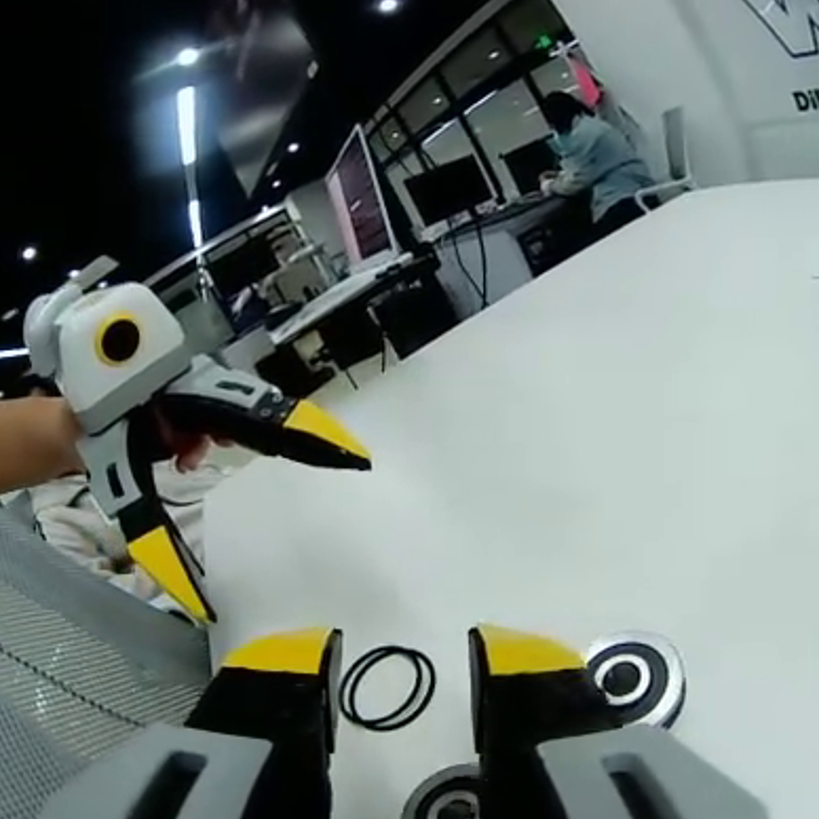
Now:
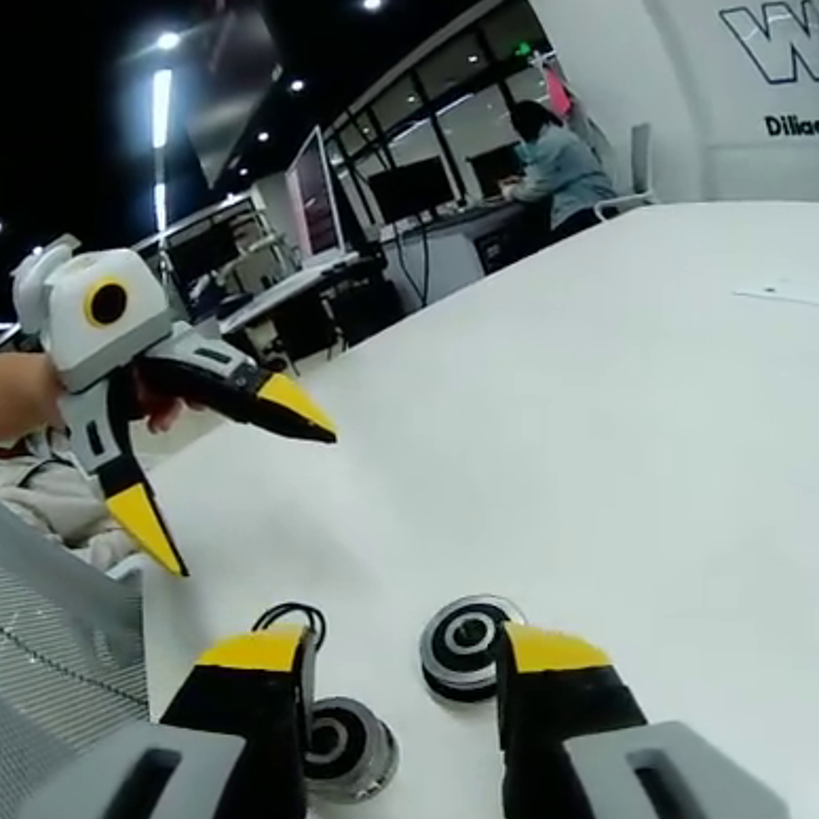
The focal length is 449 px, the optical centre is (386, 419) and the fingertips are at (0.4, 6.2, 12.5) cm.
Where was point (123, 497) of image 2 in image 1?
[144, 541]
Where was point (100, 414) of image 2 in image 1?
[120, 456]
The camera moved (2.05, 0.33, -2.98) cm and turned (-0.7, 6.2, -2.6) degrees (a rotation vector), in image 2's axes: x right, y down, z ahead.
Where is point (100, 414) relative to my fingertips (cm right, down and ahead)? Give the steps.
Same point in image 1: (120, 456)
Lens distortion: too large to triangulate
Depth by eye: about 20.7 cm
Right of the camera: about -15.5 cm
Down from the camera: about -0.3 cm
Offset = (right, down, depth) - fingertips = (-15.5, -0.3, 20.7) - (0.4, 6.2, 12.5) = (-15.9, -6.5, 8.2) cm
Between the fingers? no
